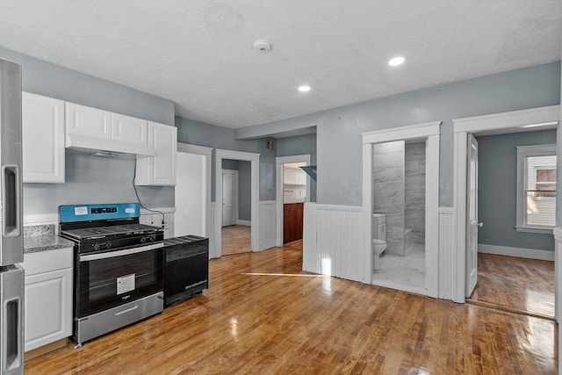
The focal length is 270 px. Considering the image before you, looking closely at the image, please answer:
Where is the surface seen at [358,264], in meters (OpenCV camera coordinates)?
(1.10, 1.10, 3.88)

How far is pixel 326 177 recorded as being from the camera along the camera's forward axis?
13.9ft

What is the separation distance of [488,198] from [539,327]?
3.60m

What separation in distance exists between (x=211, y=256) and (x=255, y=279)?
142 cm

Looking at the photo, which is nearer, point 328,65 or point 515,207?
point 328,65

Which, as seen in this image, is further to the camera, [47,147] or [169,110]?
[169,110]

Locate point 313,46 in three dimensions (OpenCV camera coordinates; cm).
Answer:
(29, -123, 239)

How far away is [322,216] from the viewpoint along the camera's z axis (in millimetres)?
4289

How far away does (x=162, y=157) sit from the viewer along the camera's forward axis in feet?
10.9

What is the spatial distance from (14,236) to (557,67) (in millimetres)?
4258

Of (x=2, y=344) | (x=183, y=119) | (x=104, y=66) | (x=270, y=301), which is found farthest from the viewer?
(x=183, y=119)

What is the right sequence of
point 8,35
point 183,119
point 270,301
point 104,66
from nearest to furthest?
point 8,35
point 104,66
point 270,301
point 183,119

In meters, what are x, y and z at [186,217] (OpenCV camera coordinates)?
(-1.36, 0.43, 3.93)

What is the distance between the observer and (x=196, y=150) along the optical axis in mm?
4781

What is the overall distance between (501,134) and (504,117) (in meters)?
3.22

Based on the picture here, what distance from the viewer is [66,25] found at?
2.08 m

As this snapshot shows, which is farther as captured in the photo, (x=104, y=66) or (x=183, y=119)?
(x=183, y=119)

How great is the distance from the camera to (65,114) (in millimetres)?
2512

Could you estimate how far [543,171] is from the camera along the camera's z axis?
514 centimetres

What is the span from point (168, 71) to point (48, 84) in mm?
1115

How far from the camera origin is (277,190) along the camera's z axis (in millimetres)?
6156

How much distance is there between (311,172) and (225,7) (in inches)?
130

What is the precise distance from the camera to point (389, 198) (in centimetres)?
563
